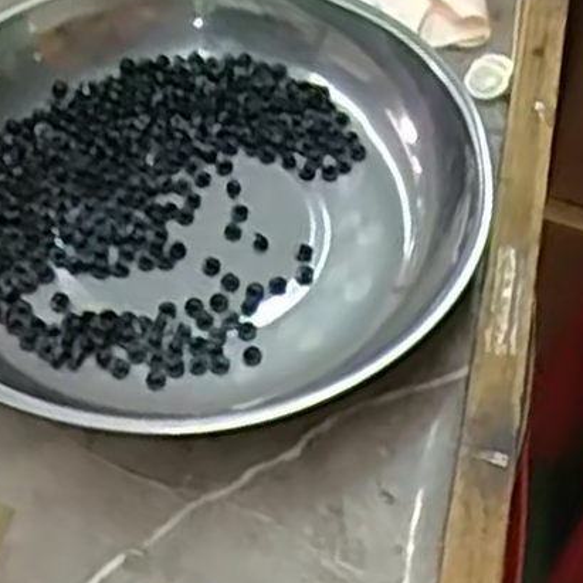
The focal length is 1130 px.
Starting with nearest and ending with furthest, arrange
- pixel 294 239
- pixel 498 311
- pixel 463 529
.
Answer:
pixel 463 529 → pixel 498 311 → pixel 294 239

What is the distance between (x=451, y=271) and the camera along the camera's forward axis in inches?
16.55

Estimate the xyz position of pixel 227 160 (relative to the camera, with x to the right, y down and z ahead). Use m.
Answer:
(-0.026, -0.054, 0.474)

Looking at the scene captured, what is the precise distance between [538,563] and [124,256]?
71.3cm

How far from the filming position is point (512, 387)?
380 mm

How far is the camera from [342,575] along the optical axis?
14.36 inches

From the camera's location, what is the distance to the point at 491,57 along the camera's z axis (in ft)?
1.65

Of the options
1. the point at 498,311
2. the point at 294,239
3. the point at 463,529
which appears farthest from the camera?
the point at 294,239

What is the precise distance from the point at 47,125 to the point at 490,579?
0.27m

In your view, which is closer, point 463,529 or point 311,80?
point 463,529

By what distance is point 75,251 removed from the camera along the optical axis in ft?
1.46

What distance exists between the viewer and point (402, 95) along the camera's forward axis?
431 mm

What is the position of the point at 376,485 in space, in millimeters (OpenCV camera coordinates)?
(29, 66, 384)

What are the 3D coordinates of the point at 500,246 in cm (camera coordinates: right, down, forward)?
(7.8, -1.7, 41.9)

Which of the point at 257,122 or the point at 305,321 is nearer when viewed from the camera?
the point at 305,321

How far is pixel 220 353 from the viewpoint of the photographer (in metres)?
0.42

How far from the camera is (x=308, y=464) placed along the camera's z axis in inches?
15.33

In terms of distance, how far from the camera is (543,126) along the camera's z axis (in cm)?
45.7

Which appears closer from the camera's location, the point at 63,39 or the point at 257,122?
the point at 63,39

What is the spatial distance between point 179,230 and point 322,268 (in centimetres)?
5.9

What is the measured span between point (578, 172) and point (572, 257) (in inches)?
2.80

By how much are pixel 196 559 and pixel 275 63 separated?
228mm

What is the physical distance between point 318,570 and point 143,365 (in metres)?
0.10
